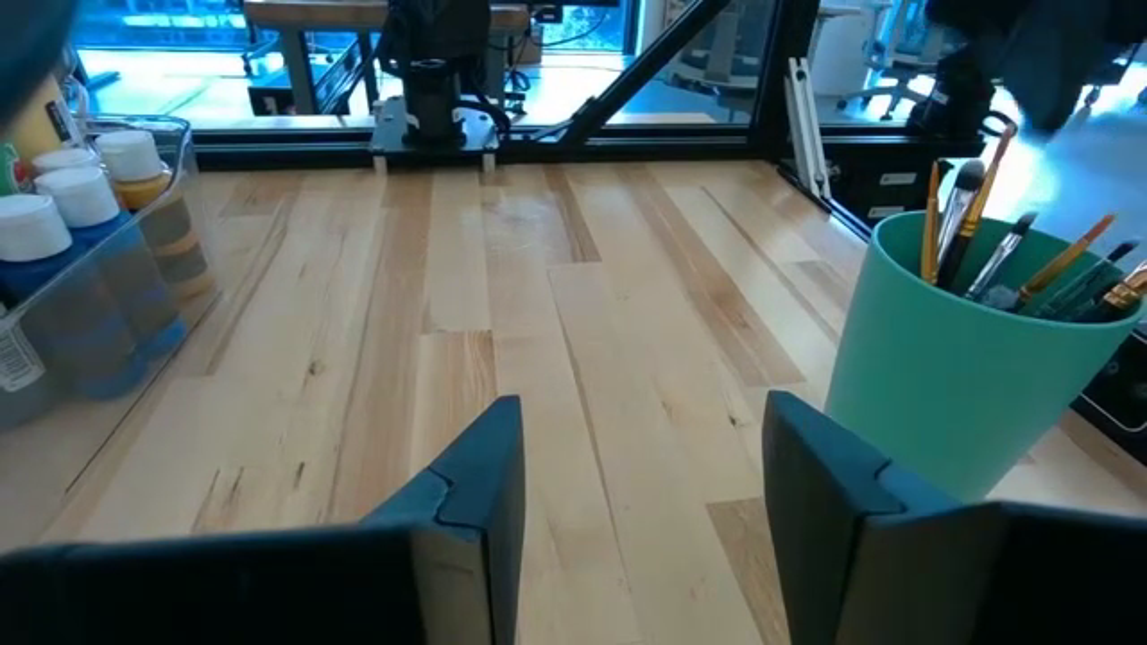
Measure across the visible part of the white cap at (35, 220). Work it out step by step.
Physical span: about 2.8 cm
Edges: (35, 196), (35, 258)
Span in the image = 258 - 196 = 62 px
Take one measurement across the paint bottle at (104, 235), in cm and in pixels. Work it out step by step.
Physical span: about 10.4 cm
Edges: (63, 169), (175, 347)
Span in the image = sqrt((175 - 63)^2 + (347 - 169)^2) = 210 px
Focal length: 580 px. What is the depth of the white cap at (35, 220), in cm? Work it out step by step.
Depth = focal length * physical span / span in the image = 580 * 2.8 / 62 = 26.2 cm
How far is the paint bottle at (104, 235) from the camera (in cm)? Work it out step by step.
Depth = focal length * physical span / span in the image = 580 * 10.4 / 210 = 28.7 cm
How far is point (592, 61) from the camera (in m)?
3.463
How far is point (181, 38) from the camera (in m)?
3.198
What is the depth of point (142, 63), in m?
3.268
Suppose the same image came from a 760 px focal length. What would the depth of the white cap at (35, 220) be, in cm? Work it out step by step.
Depth = focal length * physical span / span in the image = 760 * 2.8 / 62 = 34.3 cm
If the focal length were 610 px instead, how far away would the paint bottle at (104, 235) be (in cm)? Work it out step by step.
Depth = focal length * physical span / span in the image = 610 * 10.4 / 210 = 30.2 cm
